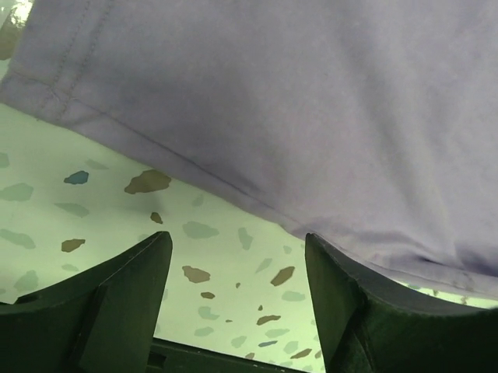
How far laterally do the gripper fingers have to travel to be aligned with the lavender cloth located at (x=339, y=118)? A rough figure will do. Tell me briefly.
Answer: Something like 5 cm to the right.
After a 2 cm push forward along its pointing axis, is the end effector still shy of the lavender cloth?
Answer: yes
